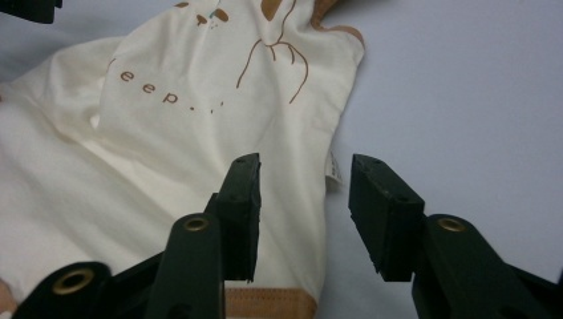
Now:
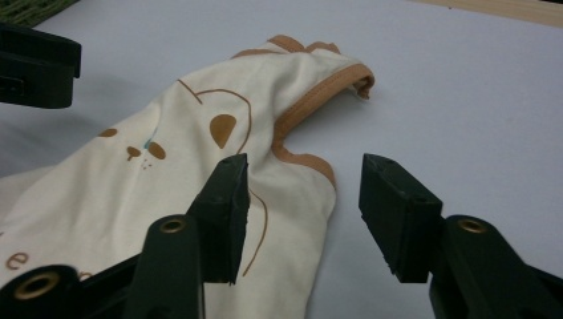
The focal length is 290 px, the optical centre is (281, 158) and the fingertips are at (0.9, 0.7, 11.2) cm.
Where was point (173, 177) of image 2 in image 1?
[234, 33]
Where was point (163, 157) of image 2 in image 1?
[227, 20]
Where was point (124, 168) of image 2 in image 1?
[195, 30]
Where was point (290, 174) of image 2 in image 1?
[327, 34]
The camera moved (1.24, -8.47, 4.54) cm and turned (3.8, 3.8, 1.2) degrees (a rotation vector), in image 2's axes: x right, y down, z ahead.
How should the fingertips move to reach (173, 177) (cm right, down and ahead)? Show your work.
Same point in image 1: (234, 33)
Lens distortion: small
Without the rotation = (234, 33) rotated by (-3.8, -3.8, -1.2) degrees = (213, 55)
Shift in y = 55 − 177 = -122 px
Pixels from centre = 55 − 158 = -103 px
Depth = (focal length × move down − pixels from centre × move ahead) / shift = (290 × (-8.47) − (-103) × 4.54) / (-122) = (-2456.3 − (-467.62)) / (-122) = -1988.68 / (-122) = 16.3 cm
Right of the camera = (x − centre x) × depth / focal length = (173 − 281) × 16.3 / 290 = -6.1 cm
Down from the camera = (y − centre y) × depth / focal length = (177 − 158) × 16.3 / 290 = 1.1 cm
Offset = (right, down, depth) − fingertips = (-6.1, 1.1, 16.3) − (0.9, 0.7, 11.2) = (-7.0, 0.4, 5.1) cm
Between the fingers? no
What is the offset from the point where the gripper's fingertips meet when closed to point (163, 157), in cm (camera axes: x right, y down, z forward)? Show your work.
Same point in image 1: (227, 20)
Lens distortion: small
Without the rotation = (227, 20) rotated by (-3.8, -3.8, -1.2) degrees = (206, 42)
Shift in y = 42 − 157 = -115 px
Pixels from centre = 42 − 158 = -116 px
Depth = (focal length × move down − pixels from centre × move ahead) / shift = (290 × (-8.47) − (-116) × 4.54) / (-115) = (-2456.3 − (-526.64)) / (-115) = -1929.66 / (-115) = 16.8 cm
Right of the camera = (x − centre x) × depth / focal length = (163 − 281) × 16.8 / 290 = -6.8 cm
Down from the camera = (y − centre y) × depth / focal length = (157 − 158) × 16.8 / 290 = -0.1 cm
Offset = (right, down, depth) − fingertips = (-6.8, -0.1, 16.8) − (0.9, 0.7, 11.2) = (-7.7, -0.8, 5.6) cm
Between the fingers? no
